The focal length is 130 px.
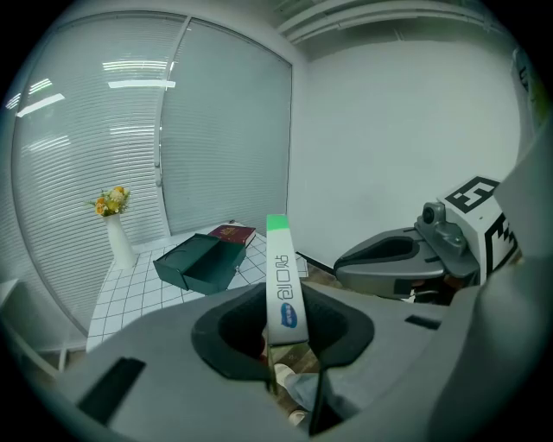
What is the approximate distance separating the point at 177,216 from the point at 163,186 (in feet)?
0.654

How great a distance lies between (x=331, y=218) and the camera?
113.4 centimetres

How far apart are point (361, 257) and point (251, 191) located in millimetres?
1036

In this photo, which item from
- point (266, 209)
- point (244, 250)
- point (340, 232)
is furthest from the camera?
point (266, 209)

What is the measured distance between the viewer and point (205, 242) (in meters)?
0.517

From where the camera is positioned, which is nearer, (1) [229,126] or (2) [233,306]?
(2) [233,306]

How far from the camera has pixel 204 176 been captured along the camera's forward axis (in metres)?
0.773

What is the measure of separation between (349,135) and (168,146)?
1278 mm

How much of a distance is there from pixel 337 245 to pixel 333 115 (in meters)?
1.176

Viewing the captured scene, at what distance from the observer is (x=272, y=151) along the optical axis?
3.658 ft

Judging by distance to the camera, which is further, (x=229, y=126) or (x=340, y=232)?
(x=340, y=232)

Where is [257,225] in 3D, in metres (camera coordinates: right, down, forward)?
(-0.184, 0.050, 1.210)

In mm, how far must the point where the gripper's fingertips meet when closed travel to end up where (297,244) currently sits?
1375

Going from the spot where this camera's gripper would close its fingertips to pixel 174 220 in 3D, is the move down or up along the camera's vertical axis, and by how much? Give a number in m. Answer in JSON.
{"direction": "up", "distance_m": 0.052}

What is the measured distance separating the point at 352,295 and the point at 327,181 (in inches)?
45.63

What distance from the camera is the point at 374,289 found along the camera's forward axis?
0.319ft

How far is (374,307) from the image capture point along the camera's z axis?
5.0 cm

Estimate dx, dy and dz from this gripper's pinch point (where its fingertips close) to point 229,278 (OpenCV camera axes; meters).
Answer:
(-0.164, 0.135, 0.278)

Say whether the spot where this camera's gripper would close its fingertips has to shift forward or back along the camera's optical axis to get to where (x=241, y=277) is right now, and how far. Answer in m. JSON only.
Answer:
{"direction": "forward", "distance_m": 0.319}

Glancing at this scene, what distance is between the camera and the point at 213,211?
88.0 cm

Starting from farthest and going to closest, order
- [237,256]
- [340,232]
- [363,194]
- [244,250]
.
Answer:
1. [340,232]
2. [363,194]
3. [244,250]
4. [237,256]

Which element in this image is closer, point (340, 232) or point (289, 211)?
point (340, 232)

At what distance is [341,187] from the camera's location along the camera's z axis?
1.019 m

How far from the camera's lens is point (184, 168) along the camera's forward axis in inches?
26.41

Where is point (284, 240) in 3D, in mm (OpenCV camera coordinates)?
(7, 19, 120)

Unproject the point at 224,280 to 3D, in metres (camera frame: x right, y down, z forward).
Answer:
(-0.159, 0.181, 0.353)

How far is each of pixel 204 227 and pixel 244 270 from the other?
1.863ft
